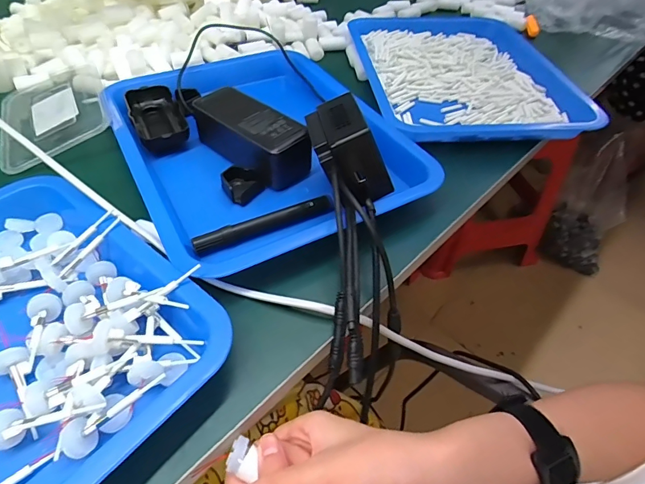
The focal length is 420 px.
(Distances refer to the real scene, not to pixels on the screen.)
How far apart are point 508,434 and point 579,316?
127.0 centimetres

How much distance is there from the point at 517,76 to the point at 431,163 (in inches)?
10.80

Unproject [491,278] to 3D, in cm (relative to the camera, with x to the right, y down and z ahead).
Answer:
(52.2, 10.9, 132.5)

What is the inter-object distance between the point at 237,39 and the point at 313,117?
12.83 inches

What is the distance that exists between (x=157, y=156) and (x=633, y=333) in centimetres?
151.1

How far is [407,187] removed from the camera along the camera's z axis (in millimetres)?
420

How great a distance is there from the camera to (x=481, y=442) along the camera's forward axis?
10.11 inches

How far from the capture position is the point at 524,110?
1.687 feet

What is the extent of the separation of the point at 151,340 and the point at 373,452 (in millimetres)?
155

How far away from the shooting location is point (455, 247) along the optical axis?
1.279 m

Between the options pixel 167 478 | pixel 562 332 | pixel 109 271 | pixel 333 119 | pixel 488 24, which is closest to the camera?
pixel 167 478

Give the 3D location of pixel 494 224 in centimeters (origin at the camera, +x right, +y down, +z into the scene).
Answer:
(51.3, -5.6, 126.6)

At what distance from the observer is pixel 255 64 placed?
1.851 ft

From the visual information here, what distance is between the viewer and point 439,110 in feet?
1.722

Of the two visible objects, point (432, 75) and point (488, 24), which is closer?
point (432, 75)

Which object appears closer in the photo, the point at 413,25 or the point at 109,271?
the point at 109,271

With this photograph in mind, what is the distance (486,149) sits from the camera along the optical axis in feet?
1.733

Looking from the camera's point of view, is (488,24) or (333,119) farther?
(488,24)

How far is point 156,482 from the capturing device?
247mm

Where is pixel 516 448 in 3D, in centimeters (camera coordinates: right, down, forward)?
(11.8, 12.6, 26.7)

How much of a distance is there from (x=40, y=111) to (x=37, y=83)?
0.239ft

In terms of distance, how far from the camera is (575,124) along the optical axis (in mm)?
483

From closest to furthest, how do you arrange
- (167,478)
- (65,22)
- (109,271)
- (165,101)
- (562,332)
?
(167,478)
(109,271)
(165,101)
(65,22)
(562,332)
